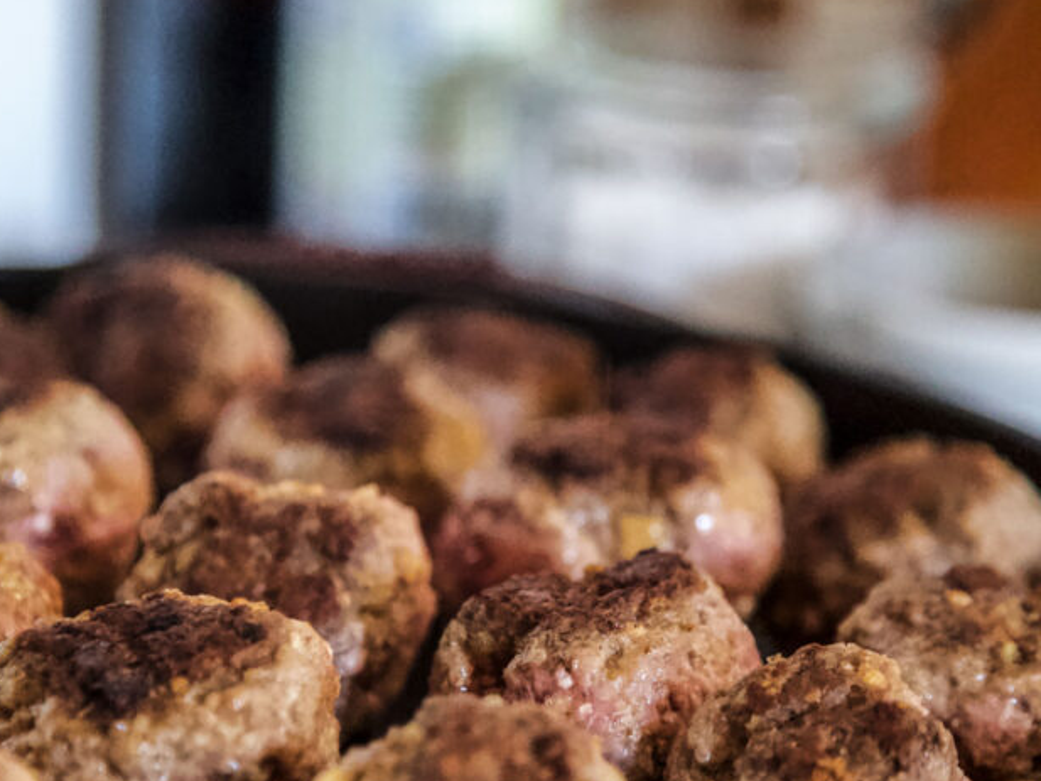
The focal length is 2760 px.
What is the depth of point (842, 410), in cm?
47.8
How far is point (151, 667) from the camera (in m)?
0.328
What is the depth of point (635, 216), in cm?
64.6
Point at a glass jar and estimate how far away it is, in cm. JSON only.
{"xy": [701, 162], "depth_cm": 64.2}
